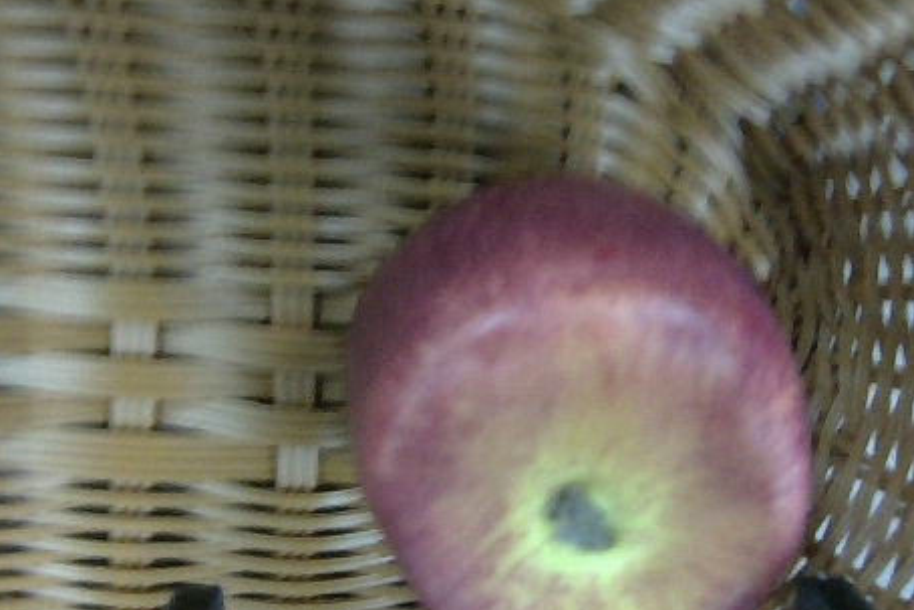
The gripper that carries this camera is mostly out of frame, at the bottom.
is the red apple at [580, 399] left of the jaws nope
